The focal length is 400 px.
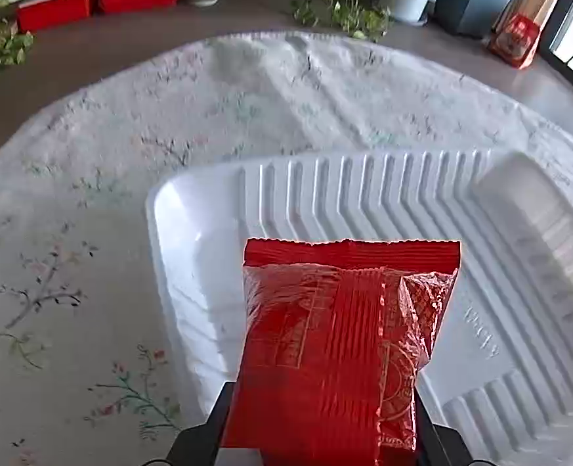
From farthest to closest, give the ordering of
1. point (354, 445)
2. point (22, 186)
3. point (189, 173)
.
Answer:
point (22, 186)
point (189, 173)
point (354, 445)

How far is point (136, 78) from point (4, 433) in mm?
291

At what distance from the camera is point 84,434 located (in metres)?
0.147

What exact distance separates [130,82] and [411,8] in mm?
1900

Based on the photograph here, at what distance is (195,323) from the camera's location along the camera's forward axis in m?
0.162

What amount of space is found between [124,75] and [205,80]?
0.251 feet

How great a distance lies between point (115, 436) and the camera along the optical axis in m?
0.149

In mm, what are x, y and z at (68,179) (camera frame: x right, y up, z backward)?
(-143, 39, -239)

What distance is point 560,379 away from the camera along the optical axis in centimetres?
18.8

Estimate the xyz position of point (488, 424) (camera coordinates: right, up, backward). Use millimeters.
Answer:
(101, -93, -168)

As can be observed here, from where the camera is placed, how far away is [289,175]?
21.6cm

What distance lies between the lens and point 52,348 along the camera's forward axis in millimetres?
169

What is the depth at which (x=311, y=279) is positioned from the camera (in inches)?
4.31

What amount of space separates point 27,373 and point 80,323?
0.038m

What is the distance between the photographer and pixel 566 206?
0.809 feet

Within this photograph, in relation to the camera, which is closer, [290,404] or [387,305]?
[290,404]

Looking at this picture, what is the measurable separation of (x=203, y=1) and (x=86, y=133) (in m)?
1.655

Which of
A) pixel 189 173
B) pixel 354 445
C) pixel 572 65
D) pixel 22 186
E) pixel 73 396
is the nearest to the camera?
pixel 354 445

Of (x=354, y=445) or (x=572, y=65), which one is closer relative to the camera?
(x=354, y=445)

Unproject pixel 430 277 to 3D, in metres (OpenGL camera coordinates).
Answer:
(0.041, -0.012, -0.110)

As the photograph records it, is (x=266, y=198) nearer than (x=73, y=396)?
No

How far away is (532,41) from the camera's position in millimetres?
1646

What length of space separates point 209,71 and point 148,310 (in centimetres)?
23.3
